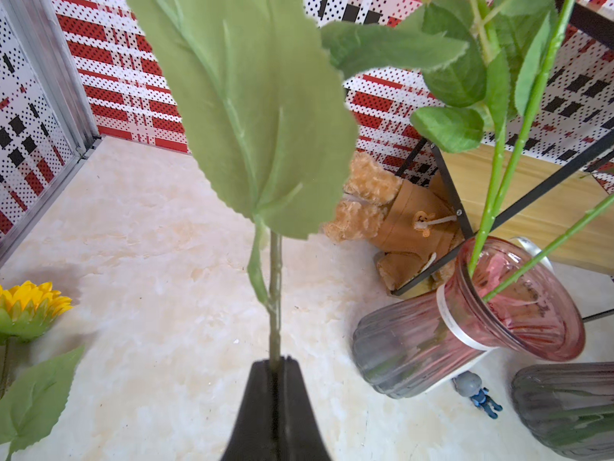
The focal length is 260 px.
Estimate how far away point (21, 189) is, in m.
0.43
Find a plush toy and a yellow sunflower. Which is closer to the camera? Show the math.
Plush toy: pixel (390, 212), depth ~ 41.4 cm
Yellow sunflower: pixel (19, 312), depth ~ 26.9 cm
Compare the depths: 26.9 < 41.4
Answer: yellow sunflower
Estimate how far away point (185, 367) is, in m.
0.32
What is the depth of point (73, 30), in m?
0.40
